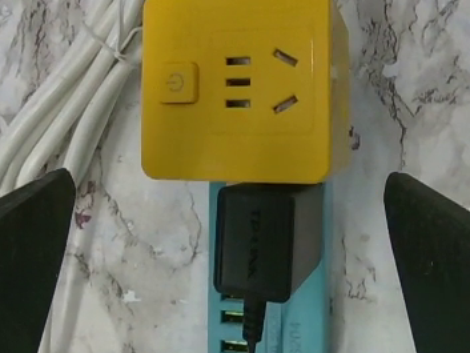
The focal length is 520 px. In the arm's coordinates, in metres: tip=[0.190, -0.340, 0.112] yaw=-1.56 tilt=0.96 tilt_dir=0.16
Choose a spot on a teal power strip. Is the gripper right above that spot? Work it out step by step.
Teal power strip: pixel (293, 352)
Where the gripper would land: (233, 183)
Offset right in the picture ≈ 0.009 m
Offset up in the picture ≈ -0.070 m
Picture right, in the arm's axes = (cos(yaw), sin(yaw)) = (cos(-1.56), sin(-1.56)) = (0.011, -1.000)
Picture up, in the arm's axes = (-sin(yaw), cos(yaw)) = (1.000, 0.011)
Move = offset right × picture right + offset up × picture up = 0.009 × (0.011, -1.000) + (-0.070) × (1.000, 0.011) = (-0.070, -0.010) m
Target = tip + move = (0.190, -0.340) + (-0.070, -0.010) = (0.120, -0.350) m
Length of the move = √((-0.070)² + (-0.010)²) = 0.071 m
Lined up (within 0.02 m)? 0.071 ≥ 0.02, so no
